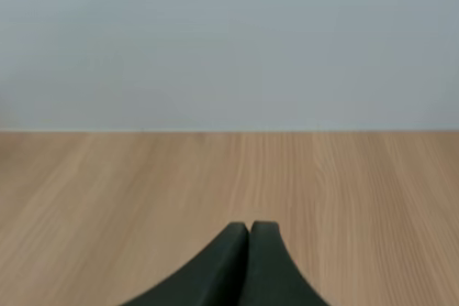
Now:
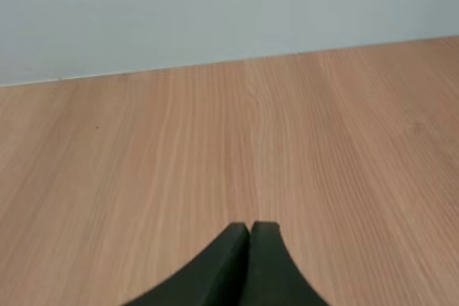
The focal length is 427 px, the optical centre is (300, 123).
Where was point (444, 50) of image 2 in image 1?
out of view
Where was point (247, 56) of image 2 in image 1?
[316, 129]
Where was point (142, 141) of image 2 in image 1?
[213, 203]
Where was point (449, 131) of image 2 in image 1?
out of view
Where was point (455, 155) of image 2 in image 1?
out of view
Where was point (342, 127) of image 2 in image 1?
[405, 214]
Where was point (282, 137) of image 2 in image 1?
[346, 217]
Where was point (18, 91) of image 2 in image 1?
[106, 138]
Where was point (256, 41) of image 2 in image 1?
[326, 116]
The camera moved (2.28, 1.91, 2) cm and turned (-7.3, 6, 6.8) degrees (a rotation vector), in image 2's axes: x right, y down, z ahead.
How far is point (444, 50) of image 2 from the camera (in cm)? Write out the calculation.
Same point in image 1: out of view, so can't triangulate
Depth ~ 48.9 cm
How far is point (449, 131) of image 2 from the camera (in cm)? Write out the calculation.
Same point in image 1: out of view, so can't triangulate
Depth ~ 36.3 cm
